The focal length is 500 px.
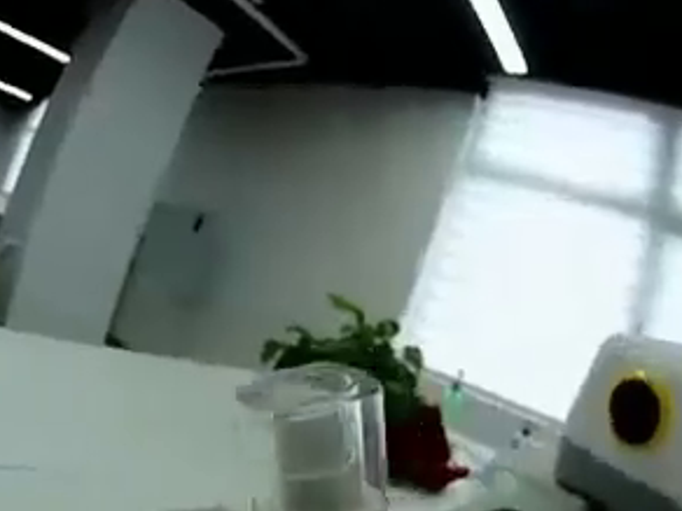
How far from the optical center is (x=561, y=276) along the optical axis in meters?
2.406

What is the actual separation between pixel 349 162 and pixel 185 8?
1539 mm

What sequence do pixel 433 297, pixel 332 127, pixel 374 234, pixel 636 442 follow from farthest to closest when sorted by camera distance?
pixel 332 127, pixel 374 234, pixel 433 297, pixel 636 442

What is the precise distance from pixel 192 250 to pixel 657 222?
123.36 inches

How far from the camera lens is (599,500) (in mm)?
149

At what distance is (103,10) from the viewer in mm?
2825

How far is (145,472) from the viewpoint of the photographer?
635 millimetres

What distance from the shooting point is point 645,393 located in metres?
0.135

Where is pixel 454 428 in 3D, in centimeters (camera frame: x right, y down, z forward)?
(58.8, 87.2, 237.8)

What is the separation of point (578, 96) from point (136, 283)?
3.535 meters

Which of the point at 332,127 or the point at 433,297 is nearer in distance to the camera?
the point at 433,297

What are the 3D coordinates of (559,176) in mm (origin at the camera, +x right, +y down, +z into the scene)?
(1214, -464, 2554)

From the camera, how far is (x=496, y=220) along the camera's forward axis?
8.770 feet

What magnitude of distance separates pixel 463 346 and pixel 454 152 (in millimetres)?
1154

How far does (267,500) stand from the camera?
93mm

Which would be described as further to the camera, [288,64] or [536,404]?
[288,64]

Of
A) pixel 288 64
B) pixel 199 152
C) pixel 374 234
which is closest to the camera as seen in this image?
pixel 374 234

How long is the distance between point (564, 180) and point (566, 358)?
3.181 feet

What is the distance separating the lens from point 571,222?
2455 millimetres

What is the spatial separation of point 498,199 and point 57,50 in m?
4.619

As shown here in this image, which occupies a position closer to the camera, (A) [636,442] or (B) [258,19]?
(A) [636,442]

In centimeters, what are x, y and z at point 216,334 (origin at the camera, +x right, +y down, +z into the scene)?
(-86.9, 54.4, 333.4)

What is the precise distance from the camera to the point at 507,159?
107.87 inches
